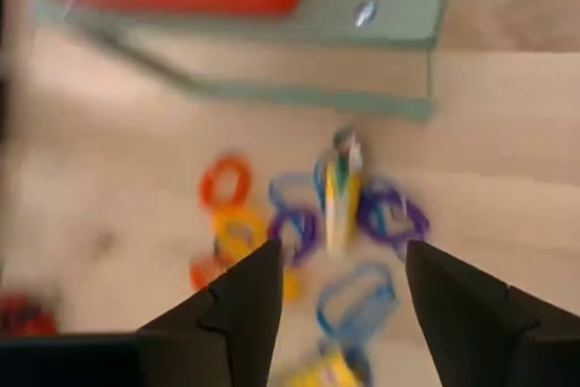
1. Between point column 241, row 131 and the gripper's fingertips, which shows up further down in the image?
The gripper's fingertips are further down in the image.
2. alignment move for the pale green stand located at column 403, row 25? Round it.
The offset is 1 inch to the right and 3 inches up.
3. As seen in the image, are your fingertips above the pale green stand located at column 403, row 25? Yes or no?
No.
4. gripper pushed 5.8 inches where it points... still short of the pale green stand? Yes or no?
no
